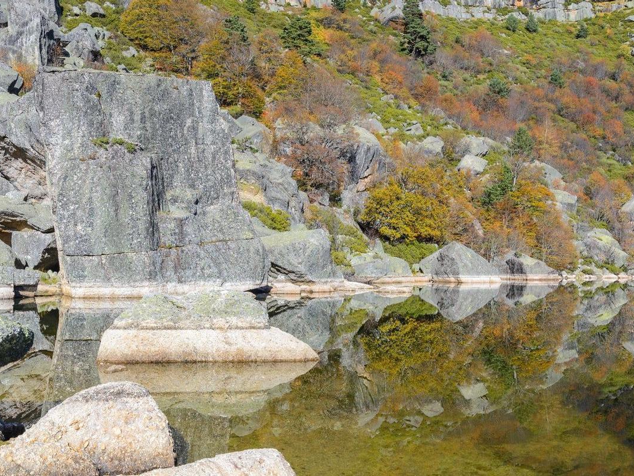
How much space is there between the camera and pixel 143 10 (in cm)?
6930

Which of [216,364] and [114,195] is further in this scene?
[114,195]

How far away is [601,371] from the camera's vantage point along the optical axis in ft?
54.2

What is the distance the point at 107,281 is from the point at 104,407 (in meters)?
24.9

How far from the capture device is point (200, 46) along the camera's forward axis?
65190mm

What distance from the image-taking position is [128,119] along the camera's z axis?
3560 centimetres

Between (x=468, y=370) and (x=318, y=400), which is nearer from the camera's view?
(x=318, y=400)

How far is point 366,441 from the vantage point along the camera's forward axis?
10.1 metres

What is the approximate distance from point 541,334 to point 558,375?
7.77 meters

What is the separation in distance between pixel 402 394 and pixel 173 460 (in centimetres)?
700

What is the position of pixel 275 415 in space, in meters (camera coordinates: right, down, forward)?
(-0.82, 3.50, 11.22)

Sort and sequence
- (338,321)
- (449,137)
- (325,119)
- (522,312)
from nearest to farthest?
(338,321) < (522,312) < (325,119) < (449,137)

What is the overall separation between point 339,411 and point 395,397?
6.40 feet

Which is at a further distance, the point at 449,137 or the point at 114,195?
the point at 449,137

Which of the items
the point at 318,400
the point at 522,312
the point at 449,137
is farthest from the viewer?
the point at 449,137

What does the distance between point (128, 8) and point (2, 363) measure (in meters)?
74.9

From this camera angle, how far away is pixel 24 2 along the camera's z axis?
6009 cm

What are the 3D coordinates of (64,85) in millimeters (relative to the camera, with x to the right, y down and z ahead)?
(-14889, -8961, 33552)

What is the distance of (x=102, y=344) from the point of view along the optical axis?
593 inches

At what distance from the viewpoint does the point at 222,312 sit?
16.1m

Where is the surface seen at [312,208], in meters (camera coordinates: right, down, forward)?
(-0.40, -2.63, 51.23)

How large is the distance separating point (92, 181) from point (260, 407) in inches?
968

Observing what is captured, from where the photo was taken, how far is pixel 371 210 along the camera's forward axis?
179ft
